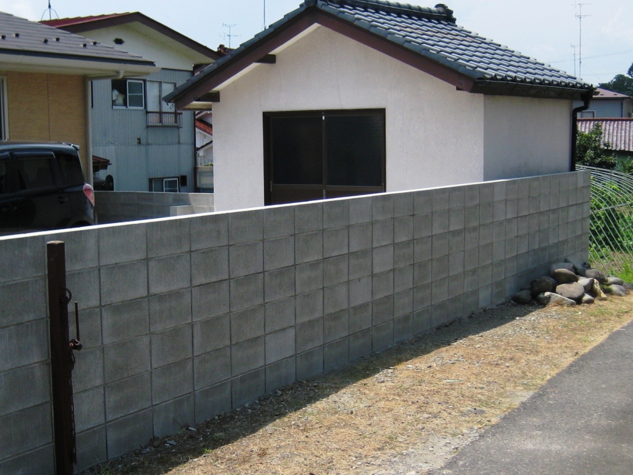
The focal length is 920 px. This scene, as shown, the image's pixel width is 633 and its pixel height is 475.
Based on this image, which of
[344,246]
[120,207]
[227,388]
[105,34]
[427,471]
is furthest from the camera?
[105,34]

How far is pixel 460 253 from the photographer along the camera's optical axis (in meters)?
10.3

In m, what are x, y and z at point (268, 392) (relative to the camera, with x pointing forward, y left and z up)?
(7.20, 0.38, -1.22)

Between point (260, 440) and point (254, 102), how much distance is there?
8345 millimetres

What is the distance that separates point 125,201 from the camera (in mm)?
15287

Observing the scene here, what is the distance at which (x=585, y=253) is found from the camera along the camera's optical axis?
47.9ft

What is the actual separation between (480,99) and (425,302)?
11.9ft

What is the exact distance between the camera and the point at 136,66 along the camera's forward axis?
15682mm

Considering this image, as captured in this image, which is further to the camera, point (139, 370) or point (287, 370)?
point (287, 370)

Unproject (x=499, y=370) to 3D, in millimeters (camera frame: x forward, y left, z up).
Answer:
(8330, -1642, -1196)

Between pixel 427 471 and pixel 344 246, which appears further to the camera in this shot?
pixel 344 246

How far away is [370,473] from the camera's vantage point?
558cm

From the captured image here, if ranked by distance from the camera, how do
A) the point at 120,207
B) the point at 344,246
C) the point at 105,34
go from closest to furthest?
1. the point at 344,246
2. the point at 120,207
3. the point at 105,34

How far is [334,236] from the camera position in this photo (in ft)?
26.0

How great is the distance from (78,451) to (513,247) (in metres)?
7.64

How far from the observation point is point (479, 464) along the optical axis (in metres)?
5.71

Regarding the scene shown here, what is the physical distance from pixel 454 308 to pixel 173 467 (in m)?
5.40

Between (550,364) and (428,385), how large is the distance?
1553 mm

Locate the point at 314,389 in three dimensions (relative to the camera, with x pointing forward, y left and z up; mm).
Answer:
(7415, 13, -1230)

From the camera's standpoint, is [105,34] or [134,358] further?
[105,34]

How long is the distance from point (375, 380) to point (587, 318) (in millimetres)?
4240

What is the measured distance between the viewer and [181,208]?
47.9 feet

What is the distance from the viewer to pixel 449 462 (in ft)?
18.9
